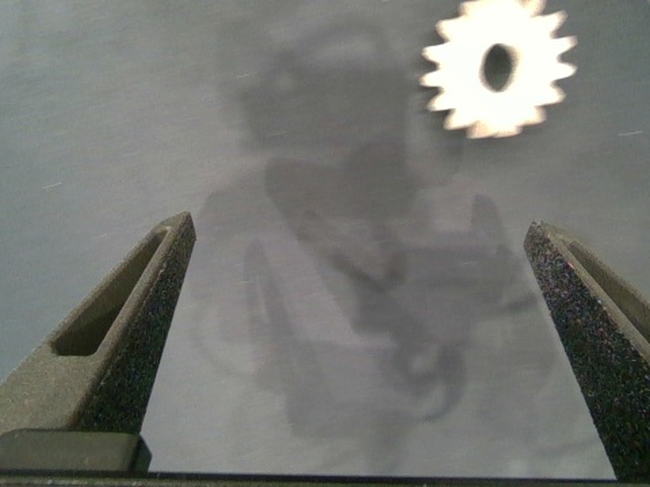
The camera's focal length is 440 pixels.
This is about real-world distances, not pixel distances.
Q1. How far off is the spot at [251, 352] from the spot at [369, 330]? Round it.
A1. Around 5 cm

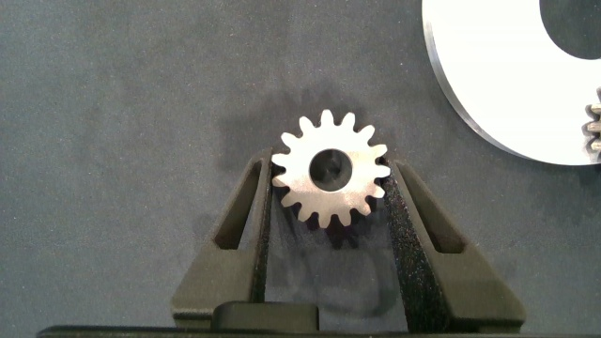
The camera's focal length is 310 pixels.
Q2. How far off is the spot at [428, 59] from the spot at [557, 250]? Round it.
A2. Around 12 cm

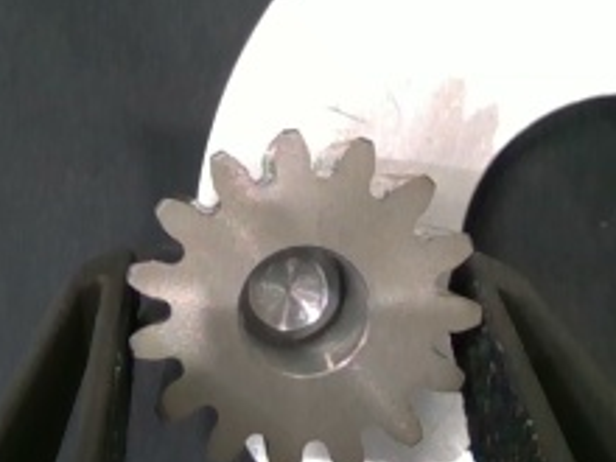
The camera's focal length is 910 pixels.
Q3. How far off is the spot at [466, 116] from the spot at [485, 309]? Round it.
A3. Around 5 cm

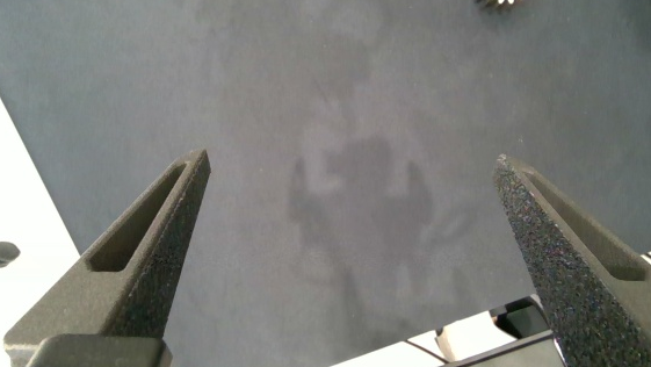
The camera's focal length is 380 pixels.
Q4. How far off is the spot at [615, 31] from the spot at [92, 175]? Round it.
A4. Around 50 cm

